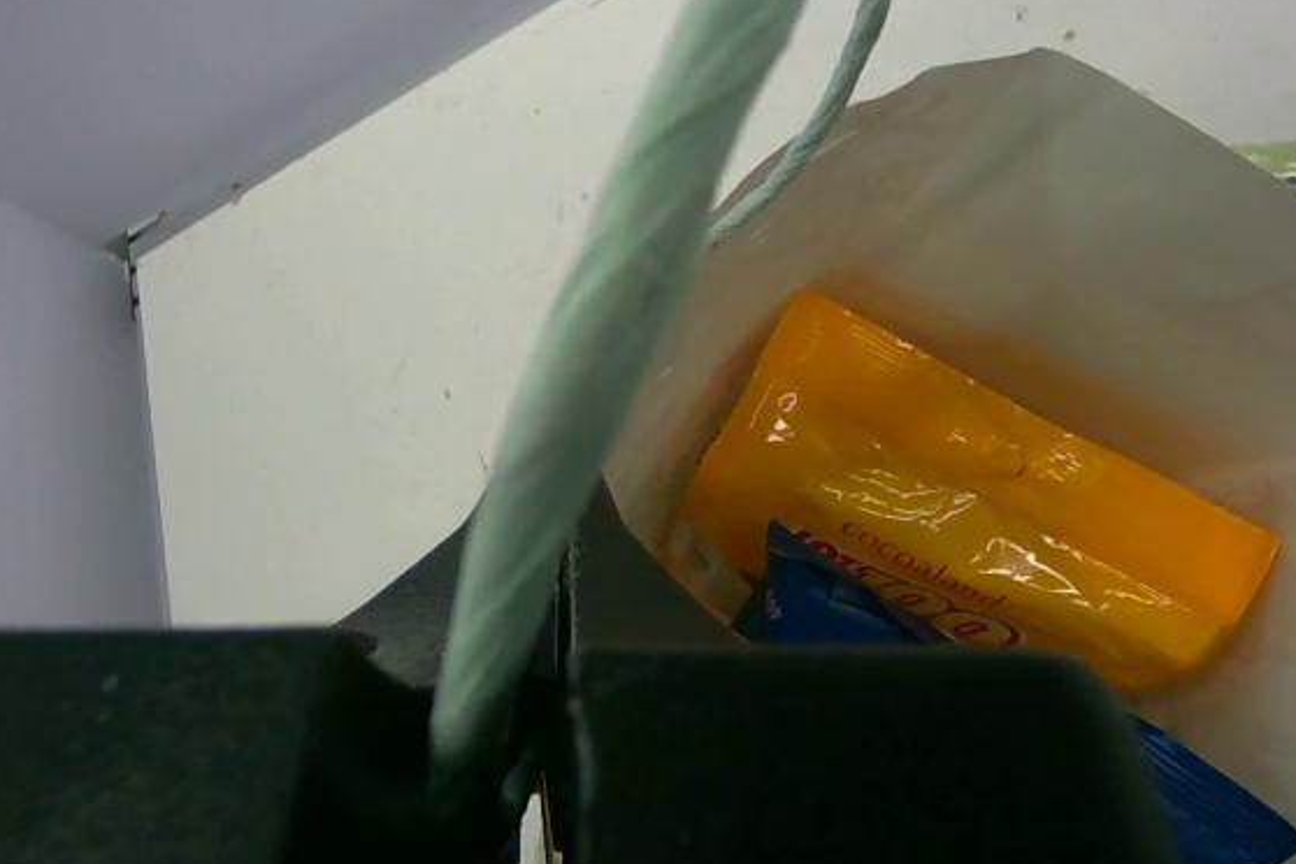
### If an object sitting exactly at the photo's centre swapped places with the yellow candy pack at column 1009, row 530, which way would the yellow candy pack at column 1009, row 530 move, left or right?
left

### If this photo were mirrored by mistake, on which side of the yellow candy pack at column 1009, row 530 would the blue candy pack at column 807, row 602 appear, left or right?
right

